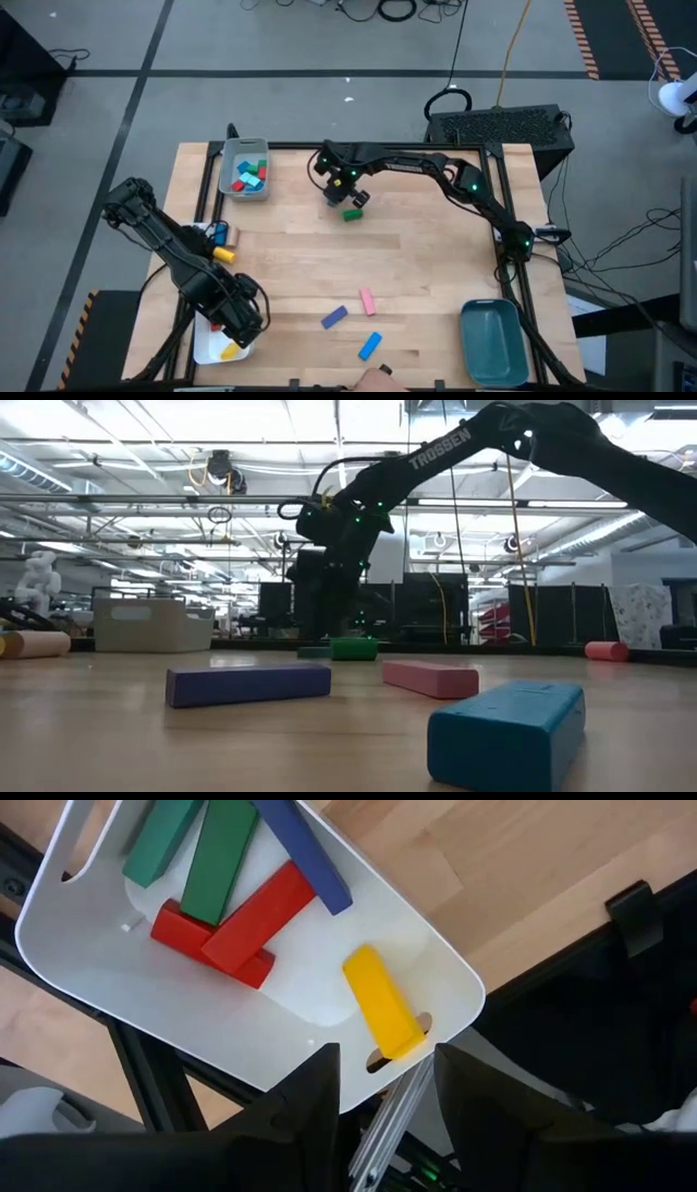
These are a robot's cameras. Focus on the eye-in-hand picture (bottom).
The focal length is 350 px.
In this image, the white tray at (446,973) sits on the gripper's right.
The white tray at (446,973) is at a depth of 0.216 m.
